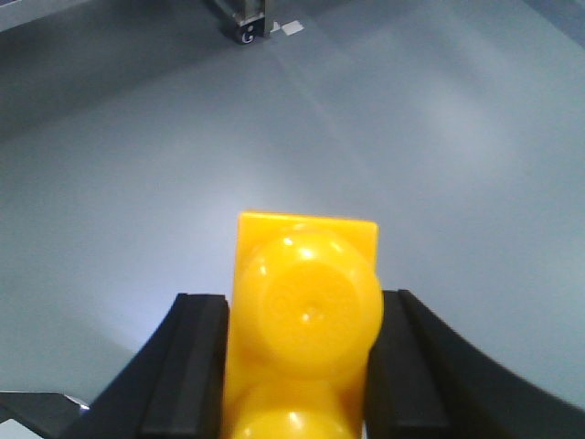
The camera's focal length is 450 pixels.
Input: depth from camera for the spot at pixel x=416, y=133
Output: Somewhere near 139.1 centimeters.
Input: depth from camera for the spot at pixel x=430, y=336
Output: Somewhere near 9.4 centimeters.
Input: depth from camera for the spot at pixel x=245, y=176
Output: Somewhere near 125.9 centimeters.
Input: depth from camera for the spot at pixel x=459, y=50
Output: Somewhere near 157.8 centimeters.
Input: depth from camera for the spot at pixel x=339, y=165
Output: Somewhere near 130.8 centimeters.
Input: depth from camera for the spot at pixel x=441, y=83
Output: Somewhere near 149.7 centimeters.
